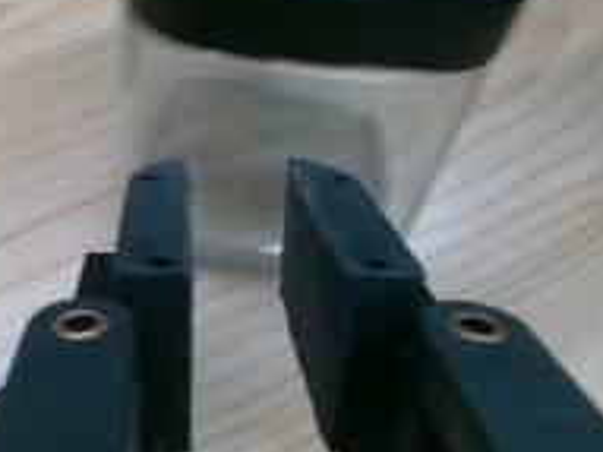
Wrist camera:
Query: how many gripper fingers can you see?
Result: two fingers
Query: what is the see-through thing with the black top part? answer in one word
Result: container
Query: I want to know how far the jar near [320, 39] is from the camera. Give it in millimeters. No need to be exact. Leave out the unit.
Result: 115
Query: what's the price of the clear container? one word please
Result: unknown
